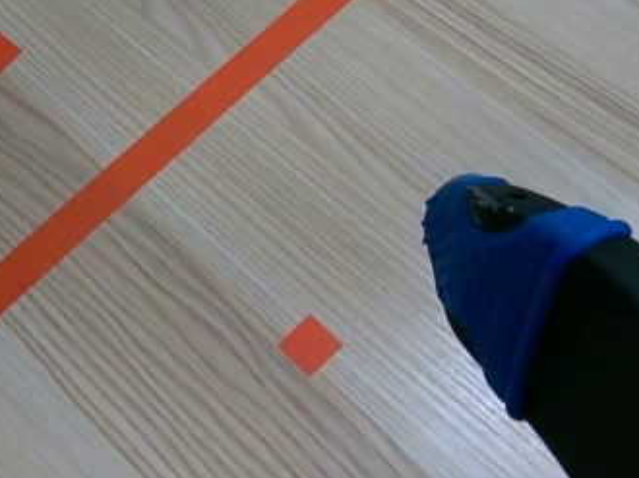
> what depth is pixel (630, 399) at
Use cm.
It's 8.4 cm away.
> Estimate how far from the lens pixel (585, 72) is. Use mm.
Roughly 383 mm.
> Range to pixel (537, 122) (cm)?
Around 37.1 cm.
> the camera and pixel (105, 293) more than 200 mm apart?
Yes.
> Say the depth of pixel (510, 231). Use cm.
9.9 cm, roughly.
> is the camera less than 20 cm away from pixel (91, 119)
No.
